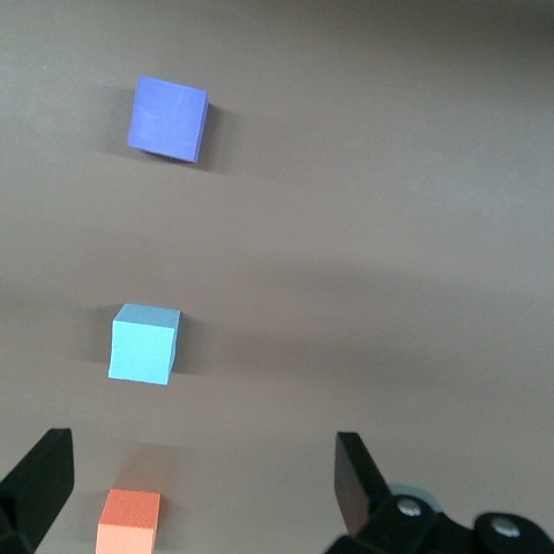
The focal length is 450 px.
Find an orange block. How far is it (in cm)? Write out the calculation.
Pixel: (128, 522)
Edges: (99, 520), (156, 526)
Span in pixels = sqrt((156 - 99)^2 + (526 - 520)^2) = 57 px
Real span: about 6.2 cm
Distance from the camera = focal length * real span / span in pixels = 450 * 6.2 / 57 = 48.9 cm
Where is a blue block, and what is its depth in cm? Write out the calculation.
Pixel: (170, 110)
Edges: (133, 110), (203, 127)
Span in pixels = sqrt((203 - 133)^2 + (127 - 110)^2) = 72 px
Real span: about 6.1 cm
Distance from the camera = focal length * real span / span in pixels = 450 * 6.1 / 72 = 38.1 cm
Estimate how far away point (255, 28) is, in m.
0.431
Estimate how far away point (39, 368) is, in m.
0.497
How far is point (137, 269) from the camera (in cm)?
47.8
